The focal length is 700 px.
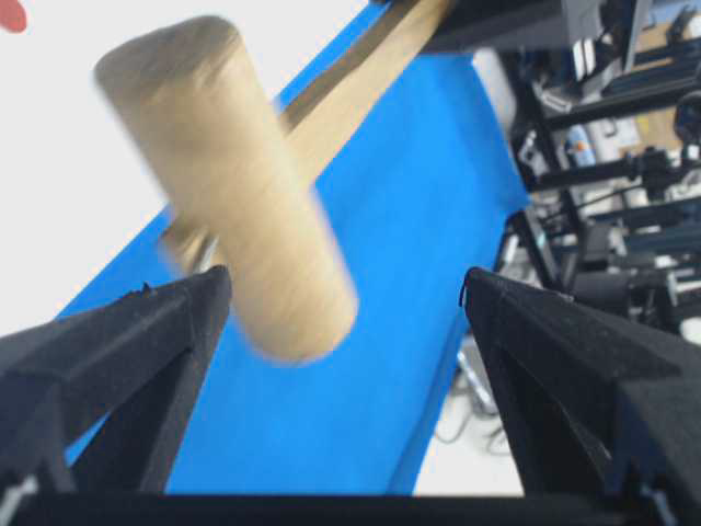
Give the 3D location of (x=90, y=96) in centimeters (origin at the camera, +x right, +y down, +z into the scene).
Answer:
(-12.1, -8.0, 34.0)

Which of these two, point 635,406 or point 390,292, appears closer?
point 635,406

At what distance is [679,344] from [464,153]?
2.015 ft

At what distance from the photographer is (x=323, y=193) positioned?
1.636 ft

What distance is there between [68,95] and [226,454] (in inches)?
8.12

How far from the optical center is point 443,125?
672mm

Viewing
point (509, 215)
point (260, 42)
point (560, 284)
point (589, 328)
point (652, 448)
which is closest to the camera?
point (652, 448)

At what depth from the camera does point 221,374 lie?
0.395m

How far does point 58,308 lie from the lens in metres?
0.313

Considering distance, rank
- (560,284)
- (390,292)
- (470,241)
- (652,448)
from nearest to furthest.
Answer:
(652,448), (390,292), (470,241), (560,284)

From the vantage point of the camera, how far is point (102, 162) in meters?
0.342

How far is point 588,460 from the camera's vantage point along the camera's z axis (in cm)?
12.5

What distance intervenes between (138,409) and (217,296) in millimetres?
32

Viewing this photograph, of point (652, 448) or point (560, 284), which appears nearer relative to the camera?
point (652, 448)

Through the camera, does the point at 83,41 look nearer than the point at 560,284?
Yes

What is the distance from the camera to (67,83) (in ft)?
1.078

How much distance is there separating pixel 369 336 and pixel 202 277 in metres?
0.378

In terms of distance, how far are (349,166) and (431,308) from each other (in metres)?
0.153

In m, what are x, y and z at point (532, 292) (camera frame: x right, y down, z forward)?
(0.039, 0.006, 0.139)

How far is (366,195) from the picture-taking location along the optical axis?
1.789 feet

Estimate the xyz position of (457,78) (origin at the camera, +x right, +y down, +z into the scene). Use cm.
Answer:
(11.9, -18.2, 70.1)

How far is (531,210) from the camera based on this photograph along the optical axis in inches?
31.60

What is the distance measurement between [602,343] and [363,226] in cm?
43.1
